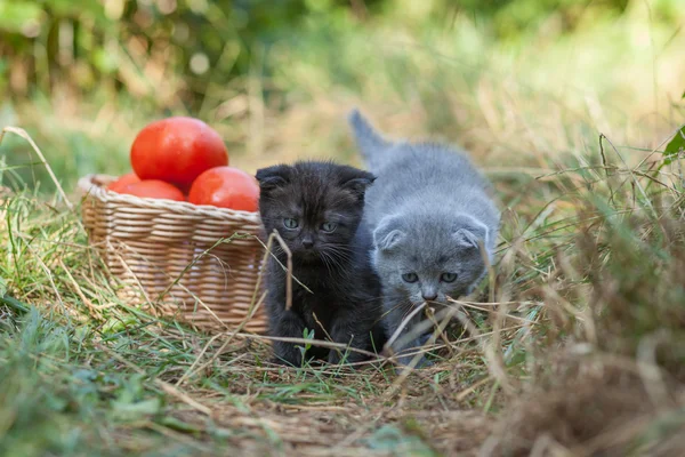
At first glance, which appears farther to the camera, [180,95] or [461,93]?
[180,95]

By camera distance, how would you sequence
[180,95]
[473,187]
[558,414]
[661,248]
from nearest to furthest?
[558,414] → [661,248] → [473,187] → [180,95]

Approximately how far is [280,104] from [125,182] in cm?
415

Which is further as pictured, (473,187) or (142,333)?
(473,187)

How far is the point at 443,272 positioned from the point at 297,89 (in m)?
4.79

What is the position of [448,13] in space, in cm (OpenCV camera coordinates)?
(136, -278, 851)

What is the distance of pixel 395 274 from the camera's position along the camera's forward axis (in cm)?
287

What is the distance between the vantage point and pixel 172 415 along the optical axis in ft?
6.04

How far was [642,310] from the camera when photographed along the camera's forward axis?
1593 mm

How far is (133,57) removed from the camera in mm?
6660

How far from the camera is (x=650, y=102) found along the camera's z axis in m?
6.28

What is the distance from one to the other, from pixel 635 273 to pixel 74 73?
20.5ft

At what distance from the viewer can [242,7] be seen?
283 inches

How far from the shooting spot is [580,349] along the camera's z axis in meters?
1.68

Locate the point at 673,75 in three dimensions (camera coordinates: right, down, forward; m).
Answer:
(3.62, -1.67, 7.22)

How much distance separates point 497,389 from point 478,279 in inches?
37.2

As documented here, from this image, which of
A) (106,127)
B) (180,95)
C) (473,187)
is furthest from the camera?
(180,95)

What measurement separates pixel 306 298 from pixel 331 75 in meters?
5.12

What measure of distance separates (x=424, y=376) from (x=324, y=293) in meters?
0.60

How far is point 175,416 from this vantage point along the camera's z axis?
1.84m

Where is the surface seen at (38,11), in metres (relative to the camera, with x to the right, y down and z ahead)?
(-2.64, -1.88, 5.72)

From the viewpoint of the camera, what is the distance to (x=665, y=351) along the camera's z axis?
5.11 ft

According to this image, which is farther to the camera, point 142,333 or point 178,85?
point 178,85
